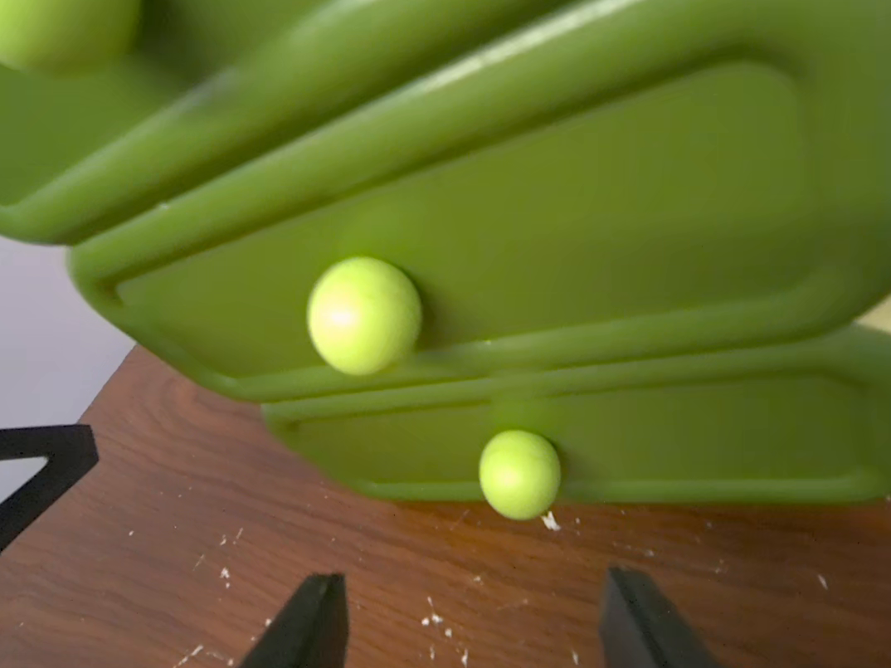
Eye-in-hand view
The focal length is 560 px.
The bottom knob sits 6 centimeters from the gripper's fingertips.
